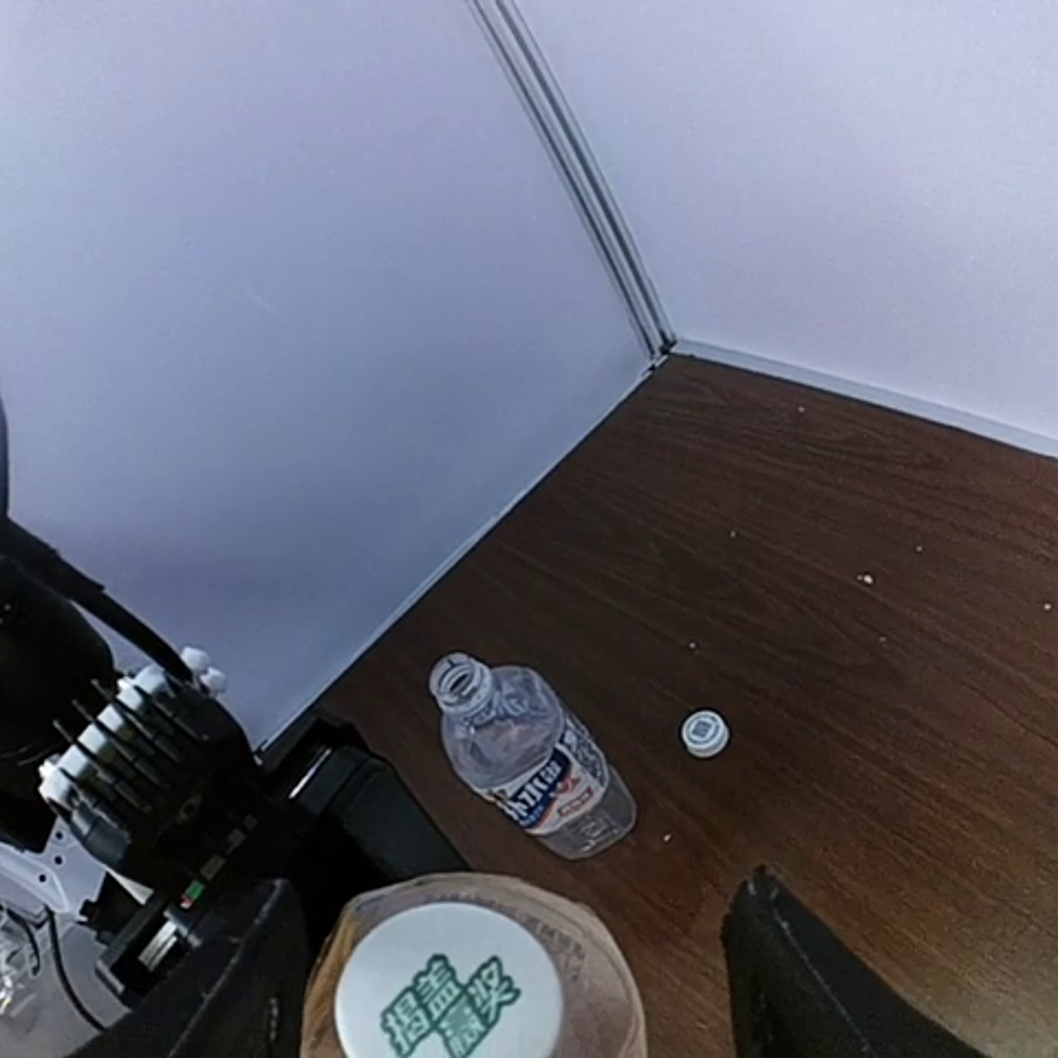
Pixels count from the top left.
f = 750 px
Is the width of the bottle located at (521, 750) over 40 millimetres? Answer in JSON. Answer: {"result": true}
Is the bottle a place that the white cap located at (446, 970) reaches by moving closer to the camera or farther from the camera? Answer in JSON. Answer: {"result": "farther"}
